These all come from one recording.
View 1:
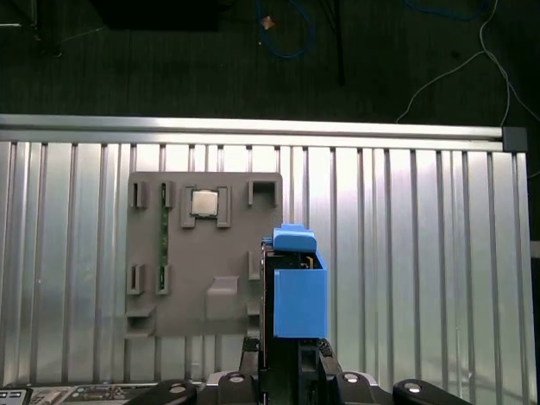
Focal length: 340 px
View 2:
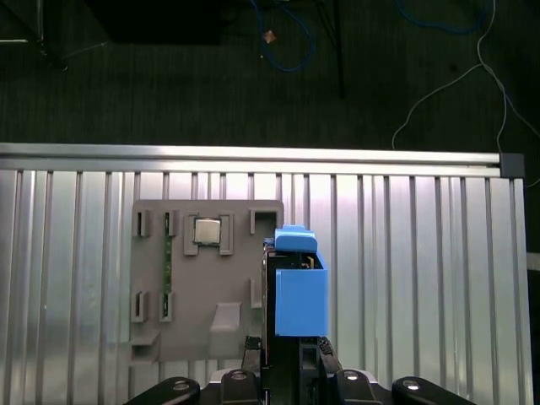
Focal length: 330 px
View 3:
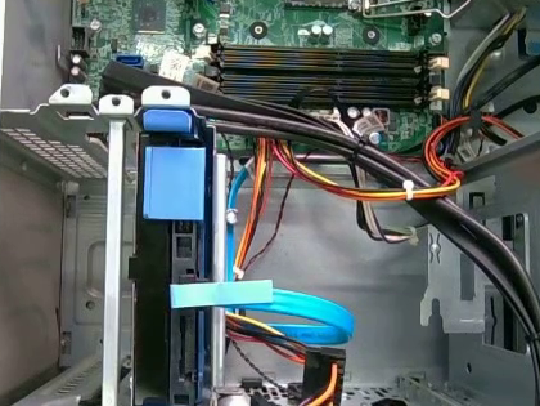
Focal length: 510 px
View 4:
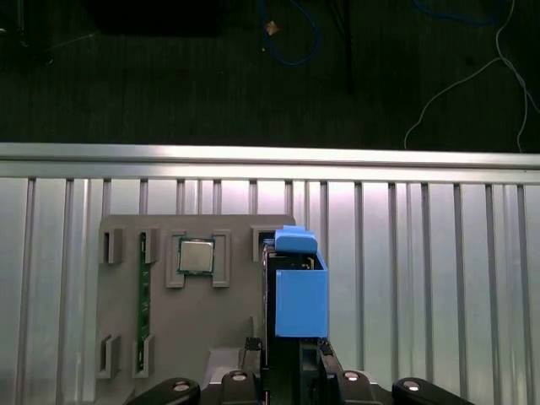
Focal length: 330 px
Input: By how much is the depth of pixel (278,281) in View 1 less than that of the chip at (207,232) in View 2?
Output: 1.0 ft
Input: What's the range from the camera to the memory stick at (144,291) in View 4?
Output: 1.1 ft
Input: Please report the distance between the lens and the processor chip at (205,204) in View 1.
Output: 1.5 ft
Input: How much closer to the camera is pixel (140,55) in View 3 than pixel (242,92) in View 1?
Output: 3.2 ft
